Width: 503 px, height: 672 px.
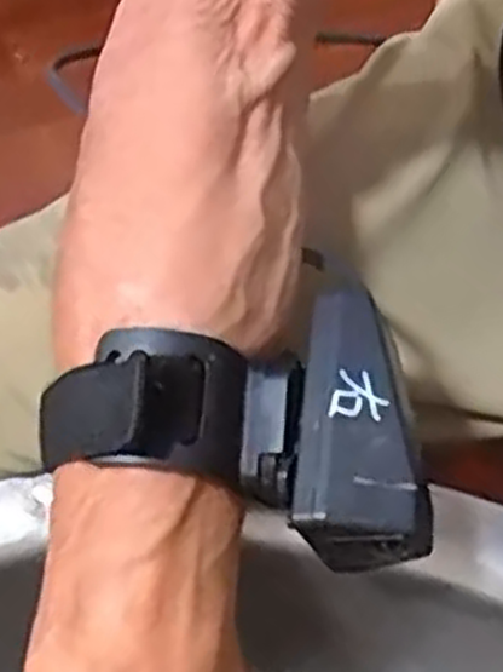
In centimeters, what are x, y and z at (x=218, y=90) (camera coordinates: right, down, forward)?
(-0.9, -6.8, 26.8)

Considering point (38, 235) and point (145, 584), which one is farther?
point (38, 235)

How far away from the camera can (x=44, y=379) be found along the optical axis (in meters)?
0.270

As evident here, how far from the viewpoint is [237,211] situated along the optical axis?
10.43 inches

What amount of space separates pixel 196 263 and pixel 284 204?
40 millimetres

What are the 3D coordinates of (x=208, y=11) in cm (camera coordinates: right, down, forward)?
(-1.2, -9.0, 26.8)

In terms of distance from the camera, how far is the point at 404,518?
23.4 centimetres

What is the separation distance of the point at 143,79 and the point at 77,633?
14.7cm

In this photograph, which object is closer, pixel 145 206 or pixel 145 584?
pixel 145 584

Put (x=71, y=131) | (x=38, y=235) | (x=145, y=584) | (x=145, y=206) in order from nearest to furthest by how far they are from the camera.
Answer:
1. (x=145, y=584)
2. (x=145, y=206)
3. (x=38, y=235)
4. (x=71, y=131)

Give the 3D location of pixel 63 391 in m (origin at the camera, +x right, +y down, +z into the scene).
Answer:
(-0.049, 0.015, 0.250)

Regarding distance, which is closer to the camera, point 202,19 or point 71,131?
point 202,19

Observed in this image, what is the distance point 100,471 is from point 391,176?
0.165 meters

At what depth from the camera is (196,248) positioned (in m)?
0.254

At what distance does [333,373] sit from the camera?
254 millimetres

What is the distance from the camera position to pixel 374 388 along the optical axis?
9.90 inches

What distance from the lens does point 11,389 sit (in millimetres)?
270

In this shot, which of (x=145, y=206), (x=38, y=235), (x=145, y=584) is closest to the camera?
(x=145, y=584)

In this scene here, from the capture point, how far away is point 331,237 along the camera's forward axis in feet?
1.057

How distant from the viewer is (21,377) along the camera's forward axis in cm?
27.0

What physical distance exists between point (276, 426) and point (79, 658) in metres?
0.075

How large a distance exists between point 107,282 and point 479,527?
0.126 m
